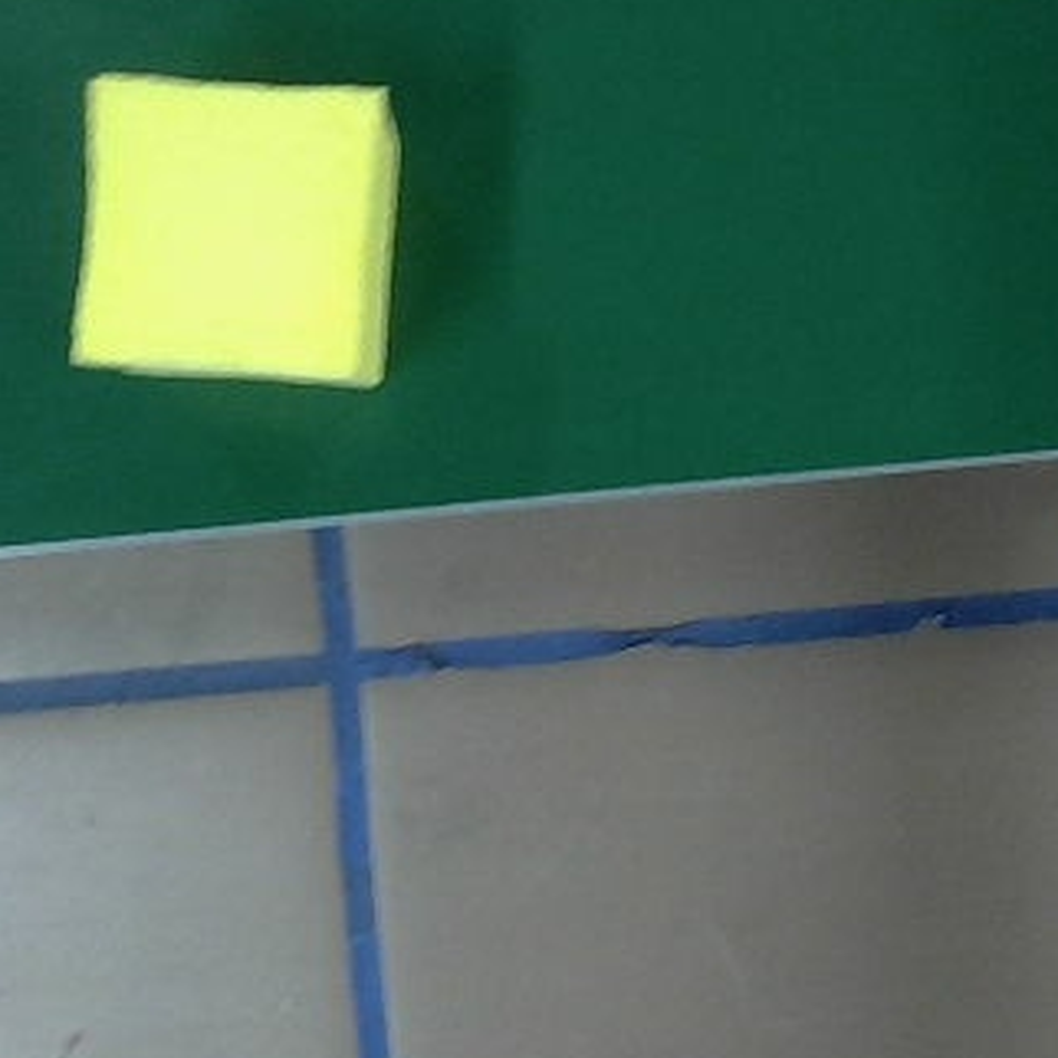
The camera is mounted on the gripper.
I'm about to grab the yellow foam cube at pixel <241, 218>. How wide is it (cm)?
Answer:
Approximately 7.3 cm
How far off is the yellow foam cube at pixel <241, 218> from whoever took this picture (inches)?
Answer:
Approximately 14.3 in
